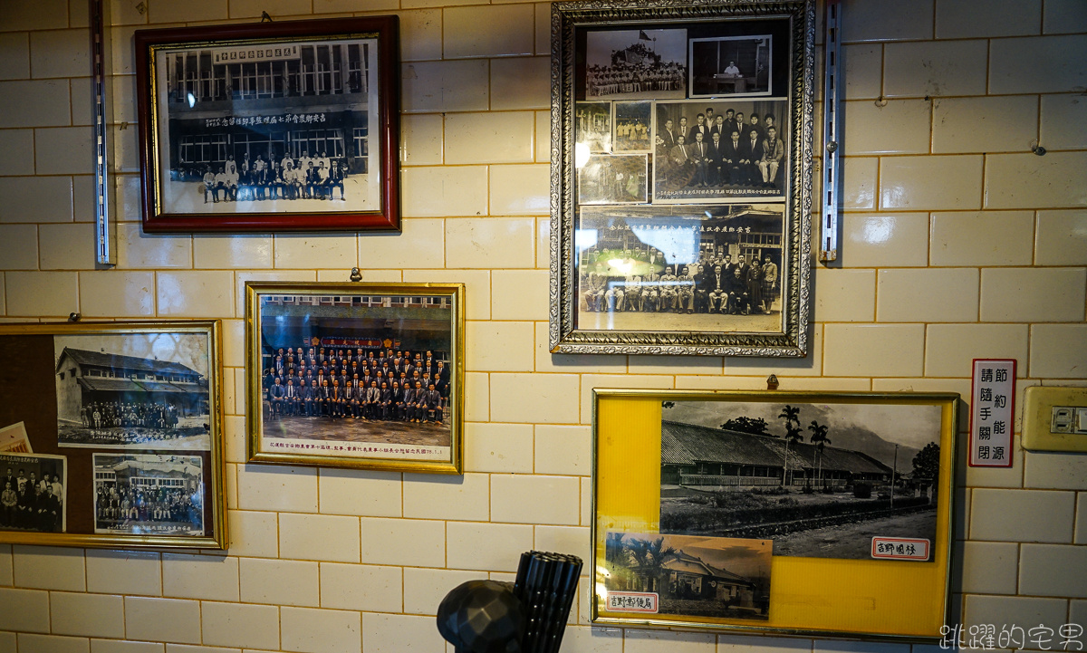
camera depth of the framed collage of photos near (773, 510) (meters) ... 0.758
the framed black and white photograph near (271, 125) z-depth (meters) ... 0.790
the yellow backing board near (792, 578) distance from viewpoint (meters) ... 0.762
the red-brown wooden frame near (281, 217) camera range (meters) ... 0.792
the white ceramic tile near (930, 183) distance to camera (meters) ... 0.729
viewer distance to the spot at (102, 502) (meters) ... 0.833
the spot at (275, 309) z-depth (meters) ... 0.800
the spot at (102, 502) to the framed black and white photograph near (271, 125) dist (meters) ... 0.523
